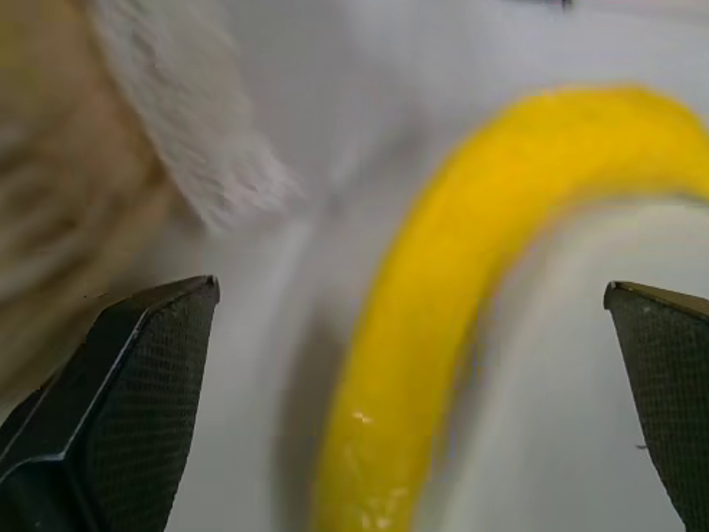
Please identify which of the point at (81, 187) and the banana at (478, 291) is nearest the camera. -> the point at (81, 187)
